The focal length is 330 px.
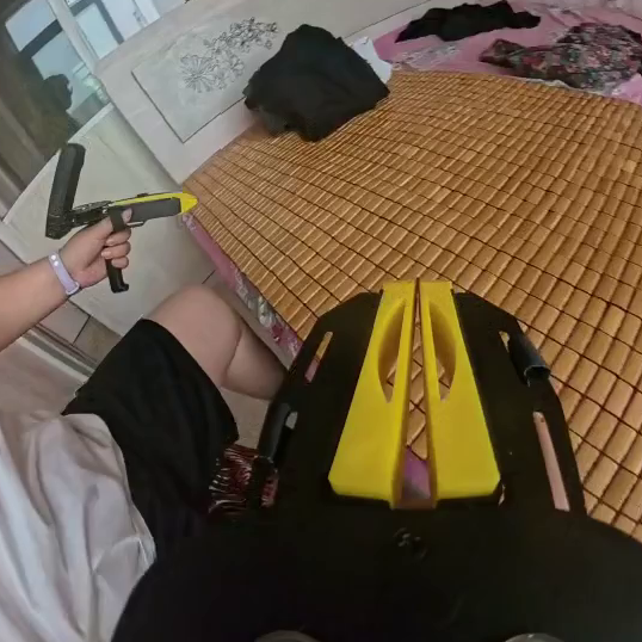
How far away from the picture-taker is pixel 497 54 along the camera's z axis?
65.4cm

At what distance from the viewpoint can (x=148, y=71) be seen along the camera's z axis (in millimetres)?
842

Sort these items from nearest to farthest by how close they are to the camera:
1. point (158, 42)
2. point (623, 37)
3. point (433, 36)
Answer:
point (623, 37), point (158, 42), point (433, 36)

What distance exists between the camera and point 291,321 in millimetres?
482

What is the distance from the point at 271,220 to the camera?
25.67 inches

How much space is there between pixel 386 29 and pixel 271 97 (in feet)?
2.767

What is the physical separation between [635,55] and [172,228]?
1.666 meters

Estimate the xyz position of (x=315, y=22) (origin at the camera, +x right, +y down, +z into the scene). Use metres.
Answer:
(-0.100, -1.127, 0.986)

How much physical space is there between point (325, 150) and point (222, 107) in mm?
572

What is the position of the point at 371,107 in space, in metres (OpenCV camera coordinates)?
(0.108, -0.558, 0.766)

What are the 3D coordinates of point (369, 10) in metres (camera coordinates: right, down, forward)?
(0.113, -1.304, 1.035)

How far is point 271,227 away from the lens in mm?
638

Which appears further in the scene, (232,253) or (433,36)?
(433,36)

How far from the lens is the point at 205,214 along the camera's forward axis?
0.822 meters

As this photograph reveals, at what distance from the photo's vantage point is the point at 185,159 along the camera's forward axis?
106.1cm

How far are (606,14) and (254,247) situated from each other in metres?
1.654

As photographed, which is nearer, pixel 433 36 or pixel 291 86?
pixel 291 86

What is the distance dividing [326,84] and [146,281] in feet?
3.407

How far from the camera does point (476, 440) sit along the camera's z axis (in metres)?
0.062

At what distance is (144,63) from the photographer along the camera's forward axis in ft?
2.699

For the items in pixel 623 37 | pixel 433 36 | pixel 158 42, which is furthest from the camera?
pixel 433 36

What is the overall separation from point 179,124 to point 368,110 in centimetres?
65.9

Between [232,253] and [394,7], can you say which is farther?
[394,7]
